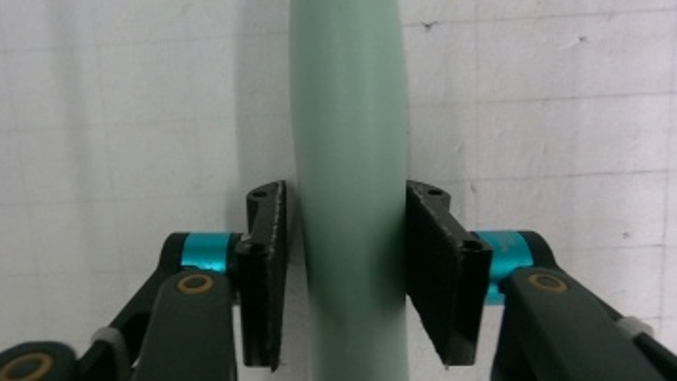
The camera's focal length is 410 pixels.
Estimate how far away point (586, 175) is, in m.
0.108
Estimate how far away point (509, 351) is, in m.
0.068
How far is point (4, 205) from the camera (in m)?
0.114
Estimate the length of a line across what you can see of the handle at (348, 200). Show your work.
Physical size ≈ 2.1 cm
Endpoints: (300, 200), (402, 200)
Apparent size = 402 - 300 = 102 px
